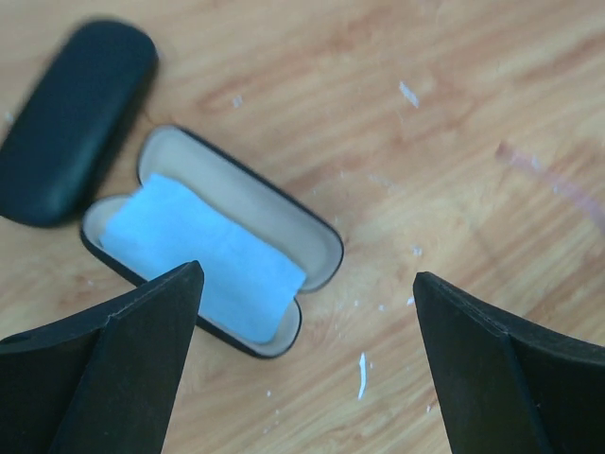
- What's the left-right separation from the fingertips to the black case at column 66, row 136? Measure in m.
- 0.161 m left
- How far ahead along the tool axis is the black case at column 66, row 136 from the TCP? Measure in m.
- About 0.116 m
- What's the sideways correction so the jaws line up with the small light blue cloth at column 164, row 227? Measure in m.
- 0.102 m left
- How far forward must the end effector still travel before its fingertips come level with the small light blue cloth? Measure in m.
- About 0.084 m
